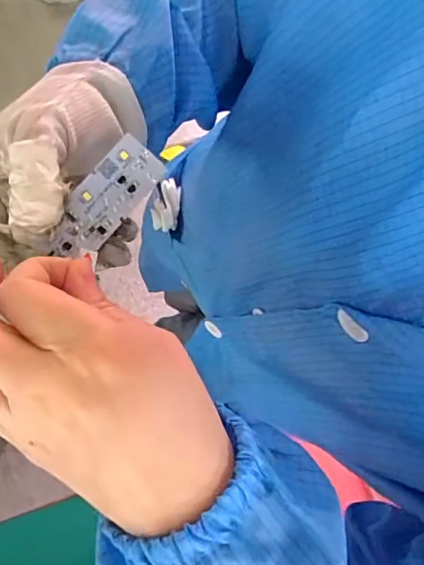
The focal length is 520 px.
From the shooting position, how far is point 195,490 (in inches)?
7.27

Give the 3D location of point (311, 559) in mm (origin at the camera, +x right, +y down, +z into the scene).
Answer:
(37, 104, 204)

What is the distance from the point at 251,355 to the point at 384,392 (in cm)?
14.9

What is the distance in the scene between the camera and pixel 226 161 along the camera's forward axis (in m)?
0.370

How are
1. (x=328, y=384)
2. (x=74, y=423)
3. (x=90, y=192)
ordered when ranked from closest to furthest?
1. (x=74, y=423)
2. (x=90, y=192)
3. (x=328, y=384)

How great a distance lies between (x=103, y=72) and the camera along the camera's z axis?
26.4 cm

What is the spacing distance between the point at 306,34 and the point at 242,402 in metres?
0.325

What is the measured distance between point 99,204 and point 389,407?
0.185 m

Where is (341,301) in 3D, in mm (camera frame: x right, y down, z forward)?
(68, 10, 281)

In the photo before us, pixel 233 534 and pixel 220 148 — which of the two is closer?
pixel 233 534

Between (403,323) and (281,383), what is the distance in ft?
0.513

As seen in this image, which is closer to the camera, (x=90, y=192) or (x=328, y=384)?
(x=90, y=192)

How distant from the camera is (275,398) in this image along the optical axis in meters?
0.414

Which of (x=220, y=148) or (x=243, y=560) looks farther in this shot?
(x=220, y=148)

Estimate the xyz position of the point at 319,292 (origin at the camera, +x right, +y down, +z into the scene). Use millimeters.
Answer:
(60, 5, 298)

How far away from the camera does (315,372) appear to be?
340 mm

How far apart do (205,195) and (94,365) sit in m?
0.281

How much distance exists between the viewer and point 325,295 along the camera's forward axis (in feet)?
0.961

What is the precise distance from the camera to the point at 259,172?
13.20 inches

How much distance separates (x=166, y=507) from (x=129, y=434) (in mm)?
32

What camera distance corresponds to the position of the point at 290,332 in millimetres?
346

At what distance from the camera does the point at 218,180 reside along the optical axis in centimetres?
39.0

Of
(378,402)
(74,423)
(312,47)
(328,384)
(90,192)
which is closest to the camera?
(74,423)
